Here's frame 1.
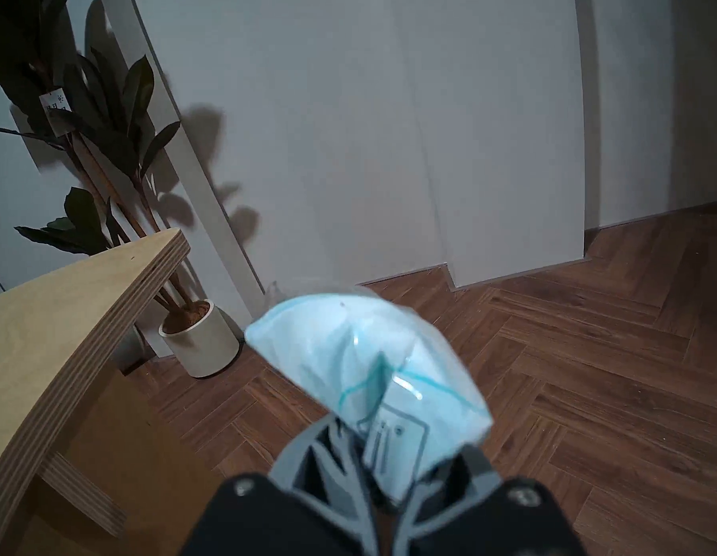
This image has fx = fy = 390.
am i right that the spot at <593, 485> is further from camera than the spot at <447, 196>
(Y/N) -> N.
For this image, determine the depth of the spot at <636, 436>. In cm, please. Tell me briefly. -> I'd estimate 74.2 centimetres.
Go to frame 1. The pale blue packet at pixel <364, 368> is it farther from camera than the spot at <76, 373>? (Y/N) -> N.
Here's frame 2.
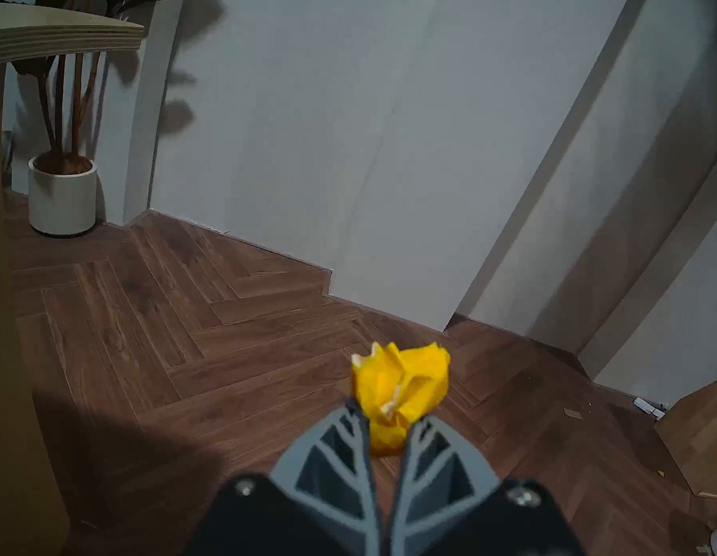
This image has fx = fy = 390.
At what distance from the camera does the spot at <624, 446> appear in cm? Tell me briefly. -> 129.7 centimetres or so.
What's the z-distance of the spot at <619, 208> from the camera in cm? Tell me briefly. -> It's about 147.0 centimetres away.
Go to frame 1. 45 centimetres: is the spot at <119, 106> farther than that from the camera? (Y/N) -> Y.
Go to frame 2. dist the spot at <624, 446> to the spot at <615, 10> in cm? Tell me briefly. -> Close to 151.2 centimetres.
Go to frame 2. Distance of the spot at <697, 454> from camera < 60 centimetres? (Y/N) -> N.
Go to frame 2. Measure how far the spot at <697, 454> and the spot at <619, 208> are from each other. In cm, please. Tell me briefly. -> It's about 105.1 centimetres.
